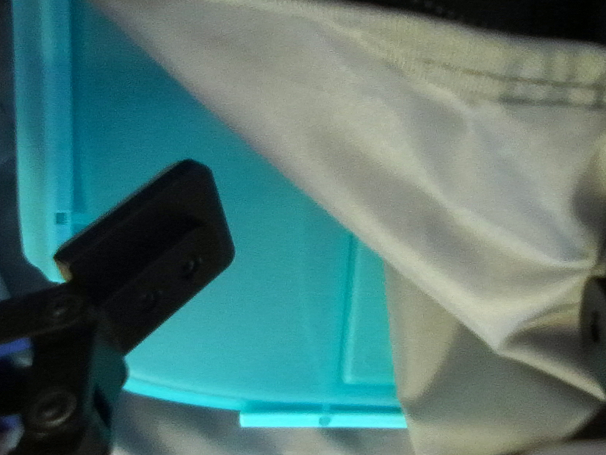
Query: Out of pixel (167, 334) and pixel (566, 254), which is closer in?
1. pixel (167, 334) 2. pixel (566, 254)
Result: 2. pixel (566, 254)
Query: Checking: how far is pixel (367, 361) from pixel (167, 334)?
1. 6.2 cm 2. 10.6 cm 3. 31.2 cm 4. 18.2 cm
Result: 1. 6.2 cm
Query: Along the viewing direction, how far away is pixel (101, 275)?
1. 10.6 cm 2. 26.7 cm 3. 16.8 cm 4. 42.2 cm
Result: 3. 16.8 cm
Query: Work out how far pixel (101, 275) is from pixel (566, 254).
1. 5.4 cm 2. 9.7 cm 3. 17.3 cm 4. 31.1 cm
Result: 2. 9.7 cm
